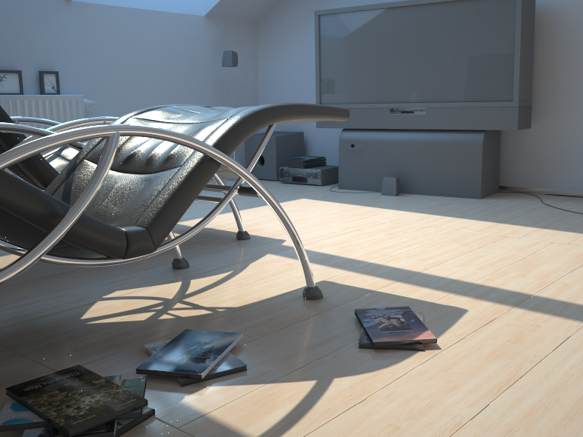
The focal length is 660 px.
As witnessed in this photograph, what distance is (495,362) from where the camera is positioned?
5.92 ft

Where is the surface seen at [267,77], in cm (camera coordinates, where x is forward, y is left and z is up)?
(651, 24, 140)

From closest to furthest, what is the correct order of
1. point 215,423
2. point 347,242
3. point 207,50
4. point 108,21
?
point 215,423 → point 347,242 → point 108,21 → point 207,50

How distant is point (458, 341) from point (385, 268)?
0.88 metres

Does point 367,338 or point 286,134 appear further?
point 286,134

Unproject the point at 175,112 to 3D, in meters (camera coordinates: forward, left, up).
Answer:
(2.53, 0.44, 0.41)

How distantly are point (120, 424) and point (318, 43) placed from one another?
4.34 m

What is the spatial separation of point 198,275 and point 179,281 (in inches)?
4.6

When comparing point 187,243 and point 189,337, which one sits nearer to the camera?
point 189,337

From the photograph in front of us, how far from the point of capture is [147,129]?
1.80 m

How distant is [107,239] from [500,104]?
3483mm

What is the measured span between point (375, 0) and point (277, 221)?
258 cm

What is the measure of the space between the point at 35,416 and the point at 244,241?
202 cm

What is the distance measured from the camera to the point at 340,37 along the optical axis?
5.23m

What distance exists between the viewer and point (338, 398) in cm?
161

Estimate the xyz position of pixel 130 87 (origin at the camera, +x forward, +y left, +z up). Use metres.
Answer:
(5.49, 1.34, 1.09)

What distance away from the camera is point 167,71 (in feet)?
18.8

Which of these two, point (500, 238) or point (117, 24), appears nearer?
point (500, 238)

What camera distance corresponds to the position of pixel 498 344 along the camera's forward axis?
1.94m

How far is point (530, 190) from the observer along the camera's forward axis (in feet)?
16.1

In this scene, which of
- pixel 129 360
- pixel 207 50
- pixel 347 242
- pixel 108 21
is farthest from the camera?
pixel 207 50

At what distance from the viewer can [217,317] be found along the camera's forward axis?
7.38 ft

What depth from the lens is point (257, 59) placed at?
21.5ft
